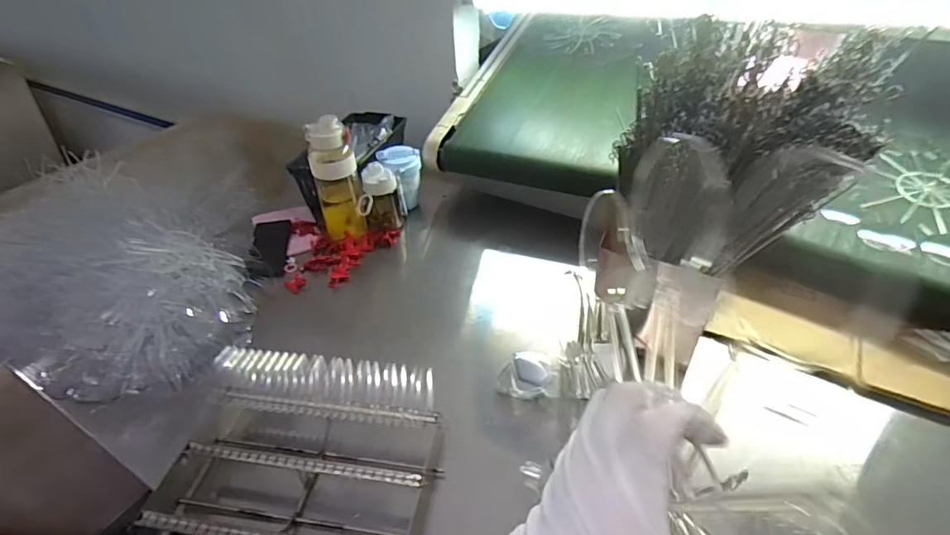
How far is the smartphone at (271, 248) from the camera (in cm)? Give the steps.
Opposite edges: (275, 221), (266, 277)
Actual size across the line of sight ≈ 11.9 cm
Size in the image = √((275 - 266)² + (277 - 221)²) = 57 px
Focal length ≈ 490 px
Depth = focal length × actual size / size in the image = 490 × 11.9 / 57 = 102.3 cm
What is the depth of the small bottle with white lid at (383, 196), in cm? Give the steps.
Opposite edges: (377, 160), (381, 230)
Actual size across the line of sight ≈ 14.9 cm
Size in the image = √((381 - 377)² + (230 - 160)²) = 70 px
Depth = focal length × actual size / size in the image = 490 × 14.9 / 70 = 104.3 cm
